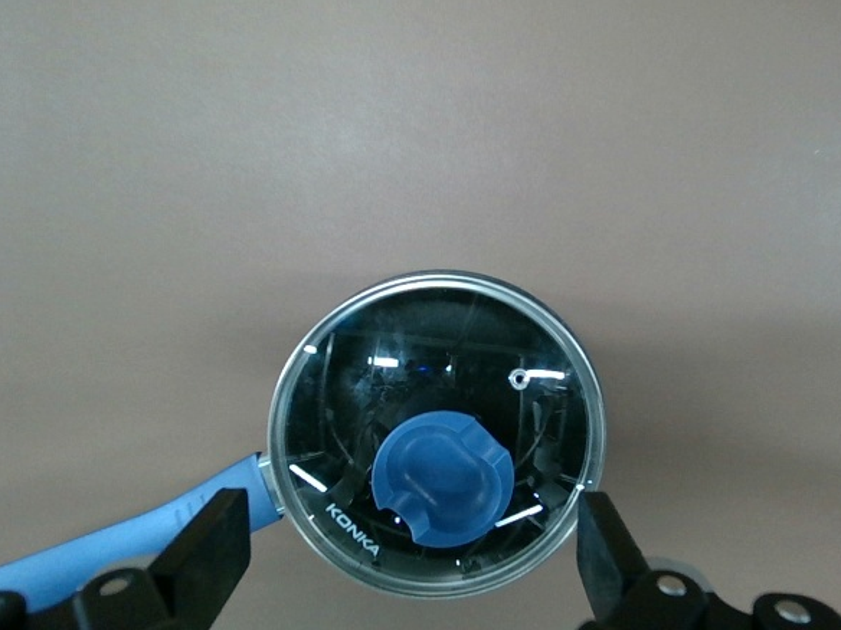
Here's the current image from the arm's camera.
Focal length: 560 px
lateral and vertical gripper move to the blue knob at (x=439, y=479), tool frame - right 0.5 cm and down 2.7 cm
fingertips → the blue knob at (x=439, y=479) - 8.1 cm
